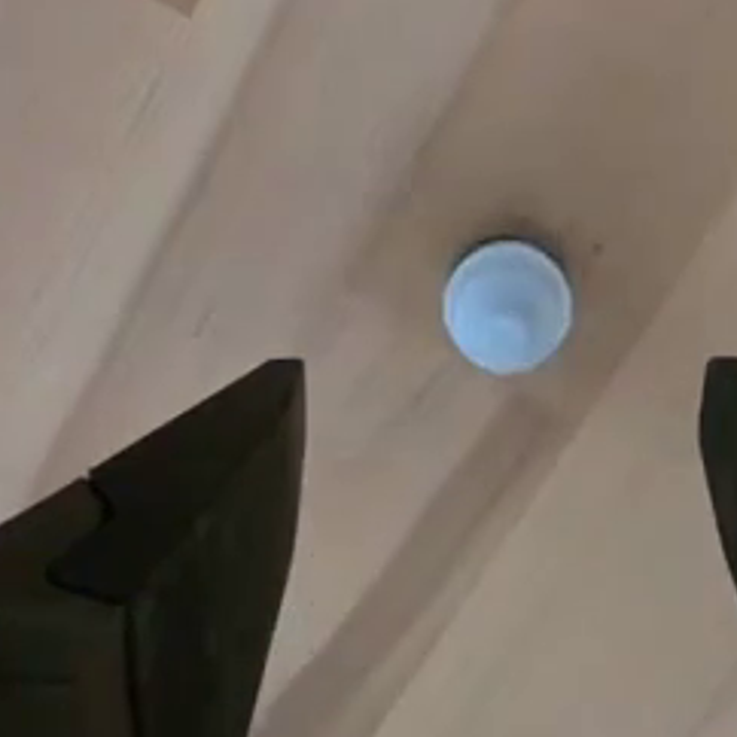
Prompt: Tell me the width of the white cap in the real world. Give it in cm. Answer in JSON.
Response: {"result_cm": 2.0}

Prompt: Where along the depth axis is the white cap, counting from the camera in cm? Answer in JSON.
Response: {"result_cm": 14.8}

